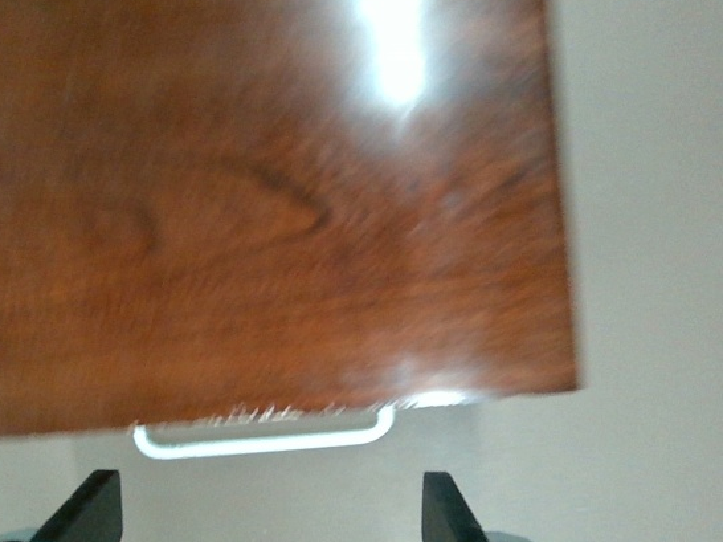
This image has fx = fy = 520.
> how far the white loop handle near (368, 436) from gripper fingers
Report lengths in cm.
32.3 cm
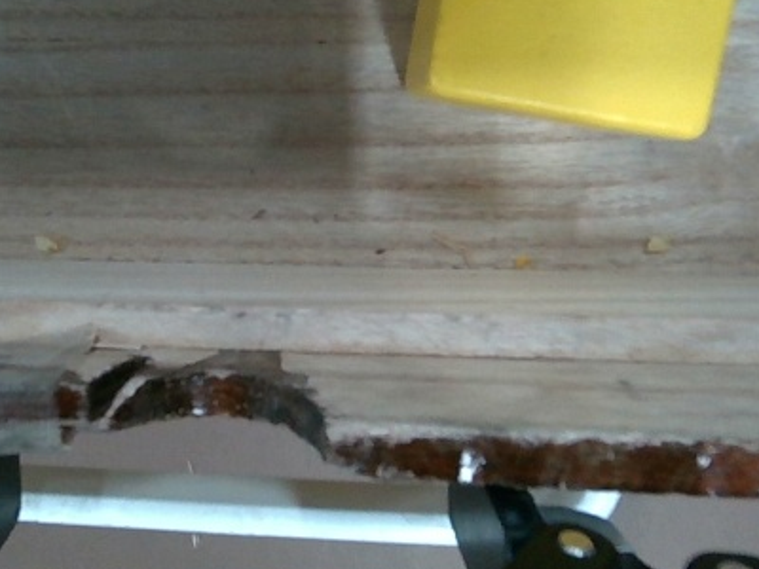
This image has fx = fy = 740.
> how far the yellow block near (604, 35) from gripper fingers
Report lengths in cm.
12.0 cm
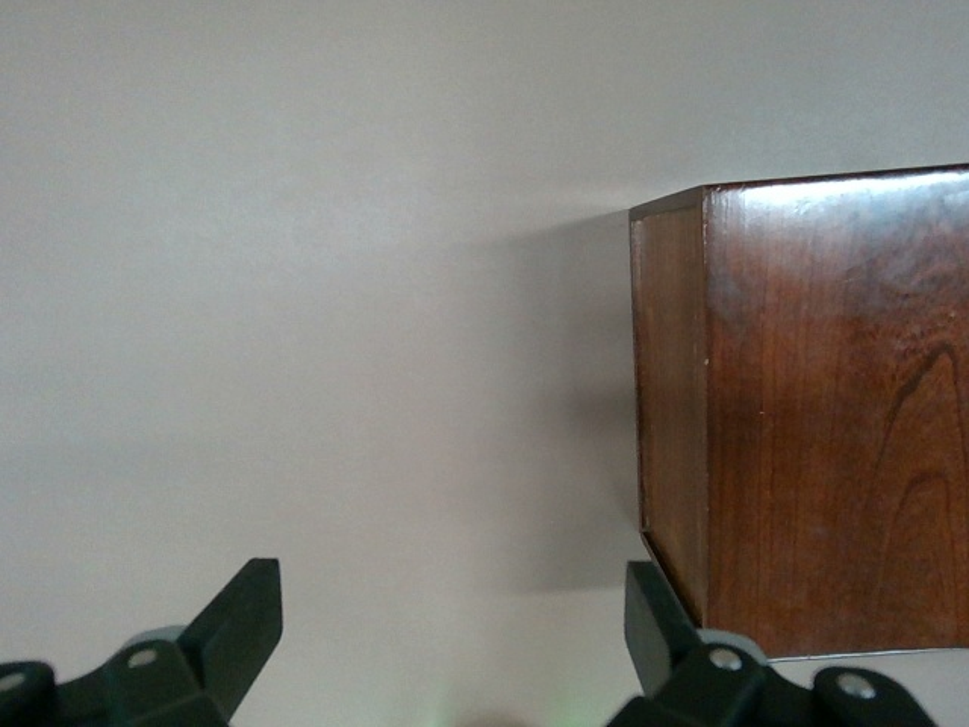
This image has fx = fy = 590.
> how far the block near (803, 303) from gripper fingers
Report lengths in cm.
32.3 cm
